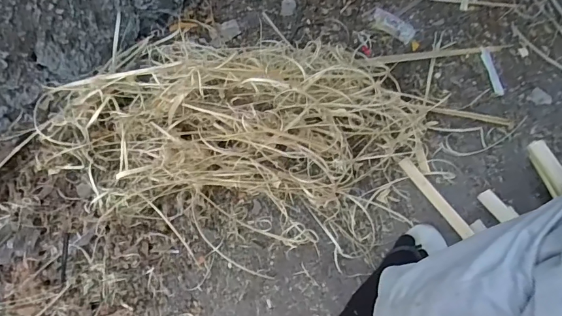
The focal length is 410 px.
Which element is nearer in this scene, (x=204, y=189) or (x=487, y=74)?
(x=204, y=189)

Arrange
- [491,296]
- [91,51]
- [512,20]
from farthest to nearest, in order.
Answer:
[512,20], [91,51], [491,296]

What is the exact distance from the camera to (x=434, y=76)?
3.210 feet

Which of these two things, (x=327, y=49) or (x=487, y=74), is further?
(x=487, y=74)

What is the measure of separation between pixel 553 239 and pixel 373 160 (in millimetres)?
504

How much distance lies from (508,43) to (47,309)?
115.8 centimetres

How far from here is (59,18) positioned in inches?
29.57

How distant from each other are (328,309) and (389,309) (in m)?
0.16

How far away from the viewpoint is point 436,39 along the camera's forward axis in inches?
40.23

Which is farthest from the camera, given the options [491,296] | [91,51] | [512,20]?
[512,20]

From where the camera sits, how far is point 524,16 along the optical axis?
1.09 meters

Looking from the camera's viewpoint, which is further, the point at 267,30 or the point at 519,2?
the point at 519,2

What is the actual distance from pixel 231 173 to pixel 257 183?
5.3 centimetres

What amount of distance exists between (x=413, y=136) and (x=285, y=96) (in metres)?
0.30

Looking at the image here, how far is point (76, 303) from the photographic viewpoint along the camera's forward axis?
26.62 inches

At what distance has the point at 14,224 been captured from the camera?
0.69 meters

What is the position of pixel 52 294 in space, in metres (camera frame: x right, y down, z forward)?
(-0.378, 0.225, 0.680)

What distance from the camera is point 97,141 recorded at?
74.5 centimetres

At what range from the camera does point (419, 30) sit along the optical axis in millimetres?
1033

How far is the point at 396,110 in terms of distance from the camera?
84.0 centimetres

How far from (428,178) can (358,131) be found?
188 mm

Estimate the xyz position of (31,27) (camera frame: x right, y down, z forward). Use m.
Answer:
(-0.441, -0.230, 0.725)

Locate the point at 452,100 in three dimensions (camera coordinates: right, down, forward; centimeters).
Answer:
(39.5, -13.2, 94.7)
